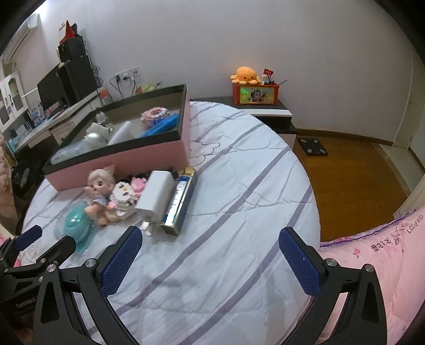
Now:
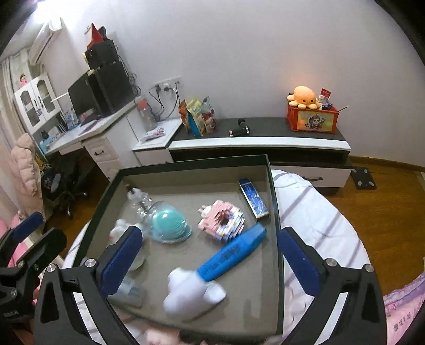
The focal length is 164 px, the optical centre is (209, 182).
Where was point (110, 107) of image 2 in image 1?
[76, 95]
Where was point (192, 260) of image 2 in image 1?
hidden
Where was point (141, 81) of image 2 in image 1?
[104, 73]
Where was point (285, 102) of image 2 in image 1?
[231, 83]
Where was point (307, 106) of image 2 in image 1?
[248, 82]
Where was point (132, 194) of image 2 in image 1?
[98, 114]
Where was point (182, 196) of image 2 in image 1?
[132, 120]
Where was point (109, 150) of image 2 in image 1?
hidden
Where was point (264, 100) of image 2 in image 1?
[211, 82]
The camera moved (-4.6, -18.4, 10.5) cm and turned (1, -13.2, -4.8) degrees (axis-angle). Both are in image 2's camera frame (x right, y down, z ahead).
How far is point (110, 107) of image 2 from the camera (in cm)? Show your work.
Match in image 1: (76, 95)
Lens distortion: too large to triangulate
Estimated depth ≈ 90.9 cm
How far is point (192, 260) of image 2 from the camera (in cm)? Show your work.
Match in image 1: hidden, so can't triangulate
Estimated depth ≈ 20.0 cm
